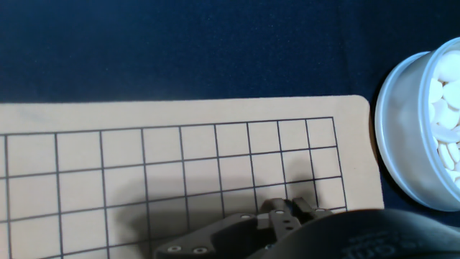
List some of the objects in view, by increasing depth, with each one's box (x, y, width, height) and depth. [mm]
1. beige grid board: [0, 117, 347, 142]; 193 mm
2. white plastic container: [375, 37, 85, 175]; 227 mm

